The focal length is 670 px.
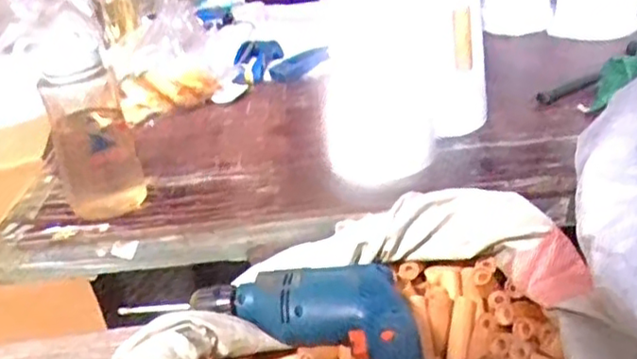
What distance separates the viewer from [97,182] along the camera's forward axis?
797mm

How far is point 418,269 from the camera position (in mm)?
717

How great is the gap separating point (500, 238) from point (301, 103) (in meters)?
0.509

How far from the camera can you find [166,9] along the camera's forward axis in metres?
1.073

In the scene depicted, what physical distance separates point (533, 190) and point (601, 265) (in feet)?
0.889

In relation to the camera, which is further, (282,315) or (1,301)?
(1,301)

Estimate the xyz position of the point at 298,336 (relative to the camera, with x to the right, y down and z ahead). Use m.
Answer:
(-0.019, 0.149, 0.634)

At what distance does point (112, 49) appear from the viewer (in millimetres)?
1069

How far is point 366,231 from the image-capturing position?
0.758m

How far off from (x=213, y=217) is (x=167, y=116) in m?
0.307

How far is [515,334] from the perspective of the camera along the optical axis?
634 millimetres

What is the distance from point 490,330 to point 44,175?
583 mm

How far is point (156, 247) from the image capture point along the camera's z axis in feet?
2.494

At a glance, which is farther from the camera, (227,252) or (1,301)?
(1,301)

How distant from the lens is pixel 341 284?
0.628 m

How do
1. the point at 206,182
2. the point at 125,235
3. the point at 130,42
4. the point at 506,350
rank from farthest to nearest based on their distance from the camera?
the point at 130,42
the point at 206,182
the point at 125,235
the point at 506,350

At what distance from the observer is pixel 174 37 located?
107.3cm

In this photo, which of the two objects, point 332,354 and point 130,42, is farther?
point 130,42

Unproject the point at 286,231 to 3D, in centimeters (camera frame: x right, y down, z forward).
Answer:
(-3.7, 6.1, 78.0)

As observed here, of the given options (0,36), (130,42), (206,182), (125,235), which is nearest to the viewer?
(125,235)

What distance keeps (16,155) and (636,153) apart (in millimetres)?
838

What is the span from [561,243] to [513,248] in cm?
4.7

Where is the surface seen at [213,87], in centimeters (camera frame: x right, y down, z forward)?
(-17.2, -15.1, 109.7)
